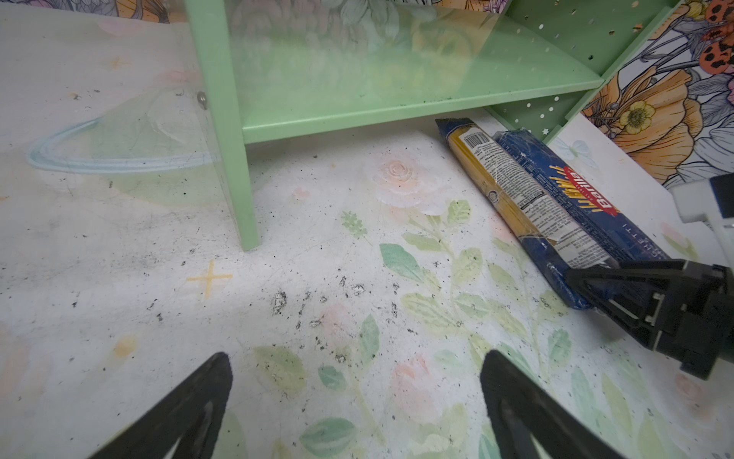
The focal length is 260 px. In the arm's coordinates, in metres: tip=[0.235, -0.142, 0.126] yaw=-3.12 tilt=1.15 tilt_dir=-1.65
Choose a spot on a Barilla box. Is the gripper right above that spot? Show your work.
Barilla box: pixel (617, 235)
Spot straight below the gripper: (318, 405)
Error right in the picture ≈ 0.348 m
Error up in the picture ≈ 0.164 m
Picture right, in the arm's axes = (cos(yaw), sin(yaw)) = (cos(-3.12), sin(-3.12)) = (-1.000, -0.022)
Picture up, in the arm's axes = (-sin(yaw), cos(yaw)) = (0.022, -1.000)
Move = error right × picture right + error up × picture up = 0.348 × (-1.000, -0.022) + 0.164 × (0.022, -1.000) = (-0.344, -0.172) m
Target = tip + move = (0.235, -0.142) + (-0.344, -0.172) = (-0.109, -0.314) m
Length of the move = √((-0.344)² + (-0.172)²) = 0.385 m
Lined up (within 0.02 m)? 0.385 ≥ 0.02, so no
